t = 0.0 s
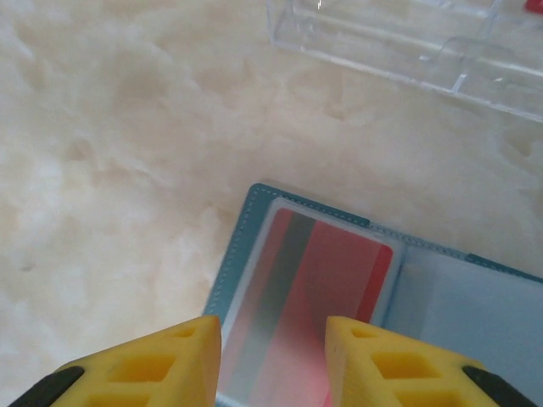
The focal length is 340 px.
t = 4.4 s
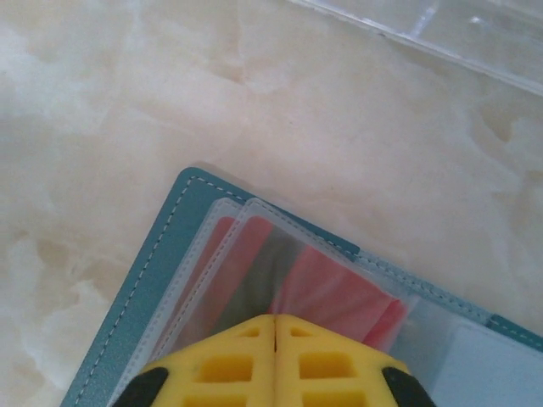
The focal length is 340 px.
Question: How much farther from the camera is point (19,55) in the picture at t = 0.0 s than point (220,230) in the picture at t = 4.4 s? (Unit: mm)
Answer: 108

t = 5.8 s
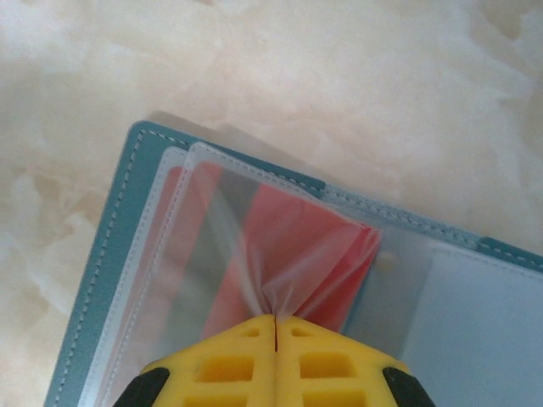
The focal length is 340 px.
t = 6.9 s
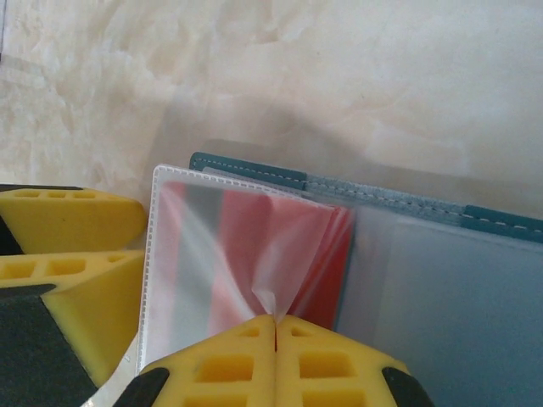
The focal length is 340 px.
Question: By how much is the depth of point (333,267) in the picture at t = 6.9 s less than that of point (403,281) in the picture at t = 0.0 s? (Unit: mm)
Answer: 47

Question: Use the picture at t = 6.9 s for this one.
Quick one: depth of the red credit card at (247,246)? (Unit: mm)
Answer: 94

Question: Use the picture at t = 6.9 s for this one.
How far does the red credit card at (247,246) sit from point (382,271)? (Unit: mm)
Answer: 39

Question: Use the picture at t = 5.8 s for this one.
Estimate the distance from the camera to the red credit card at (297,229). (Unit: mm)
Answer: 98

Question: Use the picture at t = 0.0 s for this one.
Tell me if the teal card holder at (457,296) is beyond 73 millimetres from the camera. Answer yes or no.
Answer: yes

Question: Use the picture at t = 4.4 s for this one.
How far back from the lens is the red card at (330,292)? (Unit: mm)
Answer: 98

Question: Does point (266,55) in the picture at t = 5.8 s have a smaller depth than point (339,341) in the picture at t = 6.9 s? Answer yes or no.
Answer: no

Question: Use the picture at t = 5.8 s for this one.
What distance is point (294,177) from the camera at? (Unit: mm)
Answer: 98

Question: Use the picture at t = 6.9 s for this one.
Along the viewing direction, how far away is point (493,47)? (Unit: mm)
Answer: 80

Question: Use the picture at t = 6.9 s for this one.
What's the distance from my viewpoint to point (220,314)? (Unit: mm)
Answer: 97

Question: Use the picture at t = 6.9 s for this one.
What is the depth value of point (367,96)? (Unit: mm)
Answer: 100

